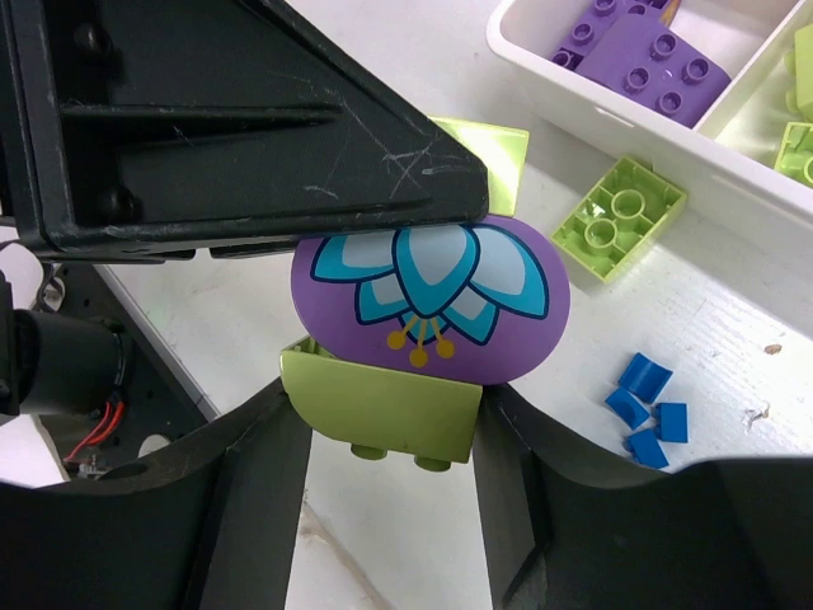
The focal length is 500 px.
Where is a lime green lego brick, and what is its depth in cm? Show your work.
Location: (633, 203)
Edge pixels: (581, 263), (658, 176)
Apparent size = sqrt((658 - 581)^2 + (263 - 176)^2) = 116 px
Actual size ≈ 4.6 cm
Depth = focal length * actual size / apparent size = 500 * 4.6 / 116 = 19.8 cm
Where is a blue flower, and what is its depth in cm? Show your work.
Location: (433, 278)
Edge pixels: (355, 304), (545, 281)
Apparent size = sqrt((545 - 355)^2 + (304 - 281)^2) = 191 px
Actual size ≈ 4.3 cm
Depth = focal length * actual size / apparent size = 500 * 4.3 / 191 = 11.3 cm
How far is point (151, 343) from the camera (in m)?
0.332
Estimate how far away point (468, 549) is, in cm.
23.1
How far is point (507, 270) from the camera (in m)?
0.112
